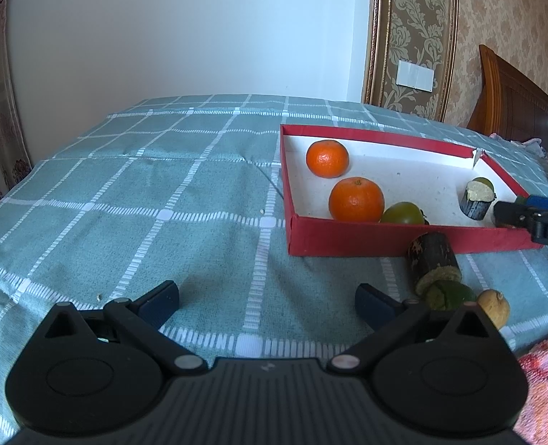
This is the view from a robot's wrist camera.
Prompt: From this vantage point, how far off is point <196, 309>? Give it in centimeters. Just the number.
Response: 14.3

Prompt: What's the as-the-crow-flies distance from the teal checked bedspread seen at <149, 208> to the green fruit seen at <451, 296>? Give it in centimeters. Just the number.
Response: 23.5

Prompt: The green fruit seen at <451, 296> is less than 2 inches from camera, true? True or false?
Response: False.

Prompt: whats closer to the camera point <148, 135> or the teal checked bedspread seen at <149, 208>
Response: teal checked bedspread seen at <149, 208>

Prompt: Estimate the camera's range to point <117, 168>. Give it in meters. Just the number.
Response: 0.274

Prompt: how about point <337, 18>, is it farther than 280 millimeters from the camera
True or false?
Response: True.

